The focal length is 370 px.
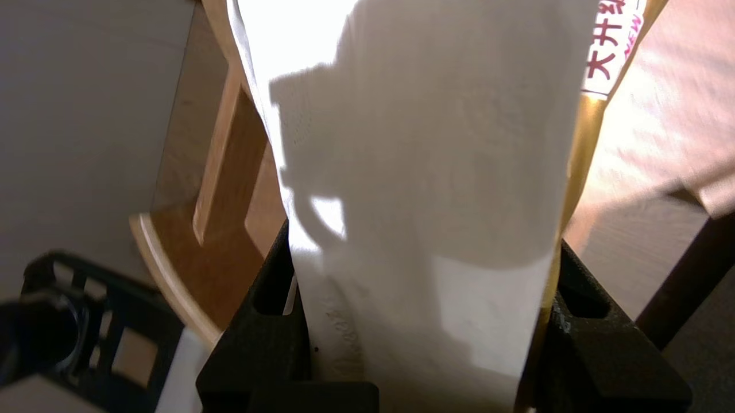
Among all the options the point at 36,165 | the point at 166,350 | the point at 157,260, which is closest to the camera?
the point at 157,260

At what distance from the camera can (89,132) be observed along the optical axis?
0.671 metres

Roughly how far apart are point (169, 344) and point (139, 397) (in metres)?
0.084

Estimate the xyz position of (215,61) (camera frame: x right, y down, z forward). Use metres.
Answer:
(-0.332, -0.313, 0.786)

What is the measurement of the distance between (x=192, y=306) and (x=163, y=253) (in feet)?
0.161

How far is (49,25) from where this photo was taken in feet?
1.800

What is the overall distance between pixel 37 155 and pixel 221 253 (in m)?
0.523

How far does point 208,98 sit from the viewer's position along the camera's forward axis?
799mm

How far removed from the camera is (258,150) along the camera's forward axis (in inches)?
13.01

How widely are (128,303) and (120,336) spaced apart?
4.3 centimetres

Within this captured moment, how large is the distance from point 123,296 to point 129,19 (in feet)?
1.645

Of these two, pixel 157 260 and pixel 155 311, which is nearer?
pixel 157 260

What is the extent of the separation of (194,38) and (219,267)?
2.124ft

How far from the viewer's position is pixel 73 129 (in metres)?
0.643

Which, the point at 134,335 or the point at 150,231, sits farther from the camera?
the point at 134,335

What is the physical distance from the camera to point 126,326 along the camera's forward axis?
431mm

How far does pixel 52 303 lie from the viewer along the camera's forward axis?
16.63 inches

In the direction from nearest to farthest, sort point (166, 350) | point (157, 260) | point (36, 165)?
point (157, 260) → point (166, 350) → point (36, 165)

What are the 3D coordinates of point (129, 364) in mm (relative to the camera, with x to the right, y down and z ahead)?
(-286, 187, 432)

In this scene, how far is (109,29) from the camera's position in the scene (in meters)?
0.621

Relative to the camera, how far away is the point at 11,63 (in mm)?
530

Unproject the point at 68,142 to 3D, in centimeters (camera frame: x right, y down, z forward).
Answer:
(-53.5, -11.4, 64.7)
